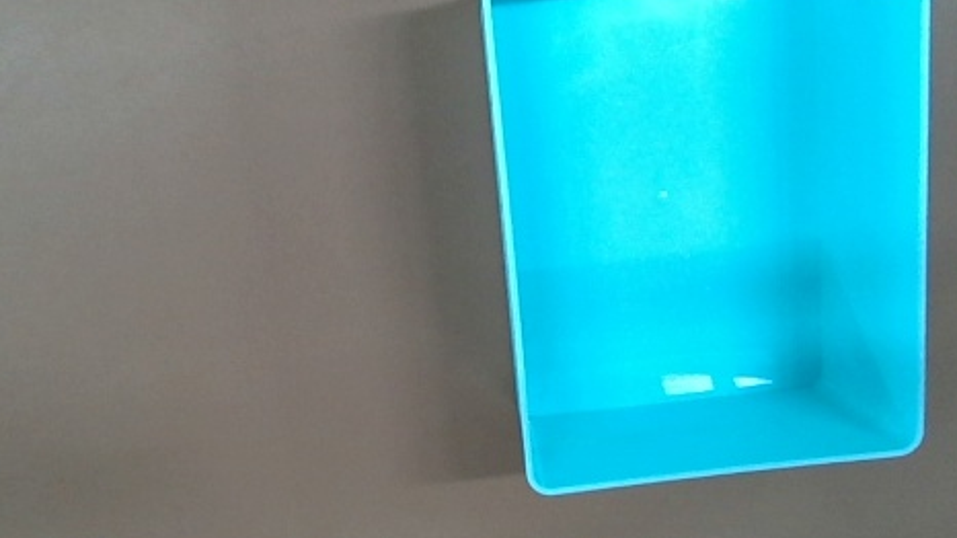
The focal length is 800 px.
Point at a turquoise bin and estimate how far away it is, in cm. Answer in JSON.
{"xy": [711, 79], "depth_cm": 53.2}
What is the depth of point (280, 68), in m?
0.533
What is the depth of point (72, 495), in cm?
59.4
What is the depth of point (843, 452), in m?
0.477
